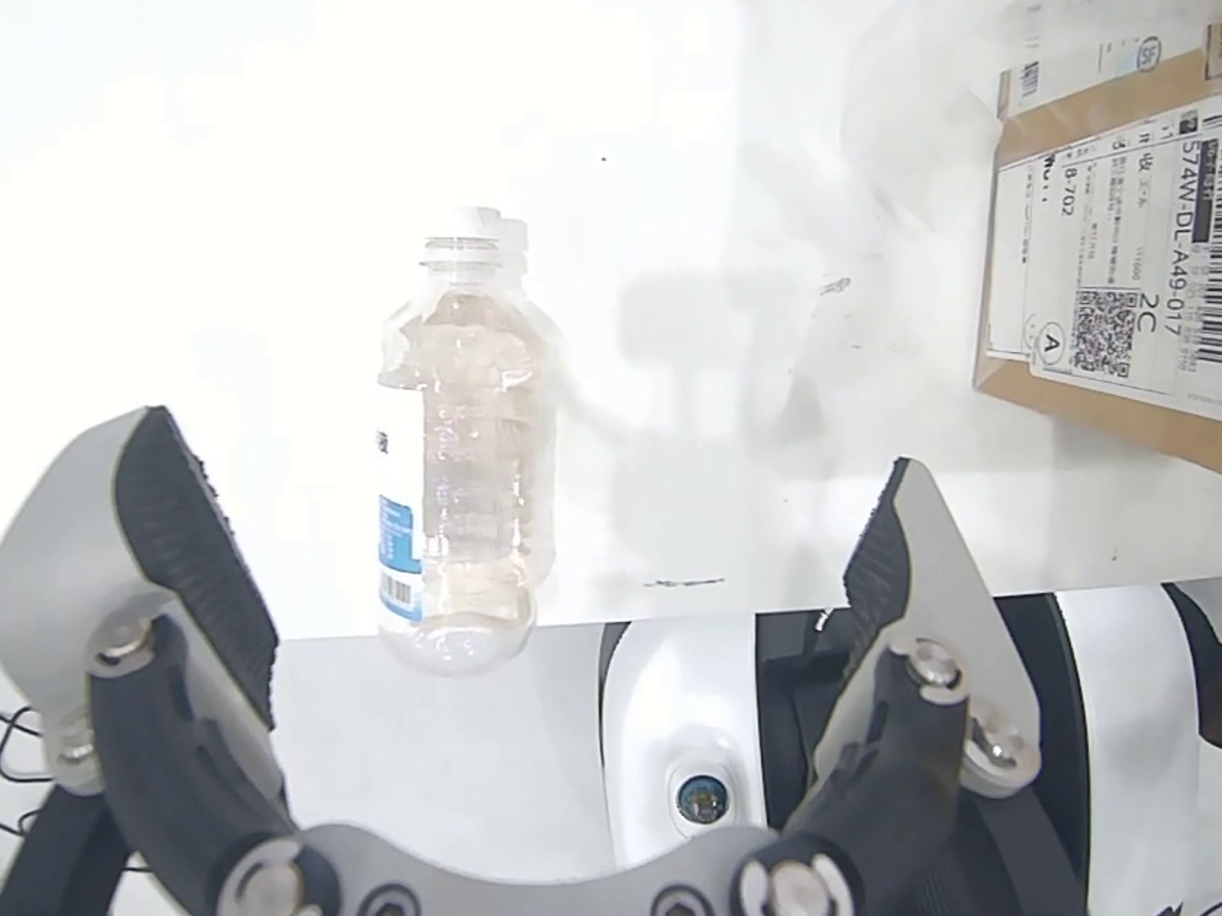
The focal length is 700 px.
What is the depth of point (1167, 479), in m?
0.294
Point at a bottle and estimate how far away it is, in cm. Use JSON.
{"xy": [468, 410], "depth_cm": 27.3}
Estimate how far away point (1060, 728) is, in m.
0.624
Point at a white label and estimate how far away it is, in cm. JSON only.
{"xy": [1164, 283], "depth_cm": 18.6}
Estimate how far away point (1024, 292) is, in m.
0.254
